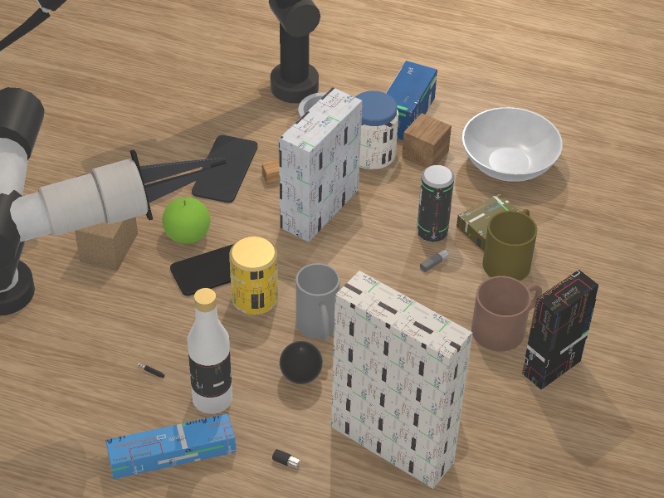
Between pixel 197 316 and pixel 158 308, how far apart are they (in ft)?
0.940

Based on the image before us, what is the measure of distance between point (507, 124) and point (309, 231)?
1.457ft

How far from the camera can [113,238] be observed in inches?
86.97

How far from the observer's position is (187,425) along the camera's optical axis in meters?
2.008

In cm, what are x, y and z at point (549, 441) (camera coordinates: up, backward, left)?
(-28.3, -204.6, -32.0)

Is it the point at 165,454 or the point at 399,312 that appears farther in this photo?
the point at 165,454

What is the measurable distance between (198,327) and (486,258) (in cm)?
54.2

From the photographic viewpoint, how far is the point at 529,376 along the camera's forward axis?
83.36 inches

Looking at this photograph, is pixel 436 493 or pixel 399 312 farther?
pixel 436 493

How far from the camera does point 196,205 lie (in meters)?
2.272

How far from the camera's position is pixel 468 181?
2.423 m

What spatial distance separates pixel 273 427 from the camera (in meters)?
2.054

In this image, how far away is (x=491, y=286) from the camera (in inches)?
85.42

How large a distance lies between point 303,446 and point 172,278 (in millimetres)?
394

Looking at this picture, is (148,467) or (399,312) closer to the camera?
(399,312)

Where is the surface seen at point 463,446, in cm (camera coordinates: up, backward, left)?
(-29.0, -203.6, -19.3)

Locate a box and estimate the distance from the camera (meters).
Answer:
(412,93), 2.476 meters

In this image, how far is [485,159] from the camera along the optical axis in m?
2.455
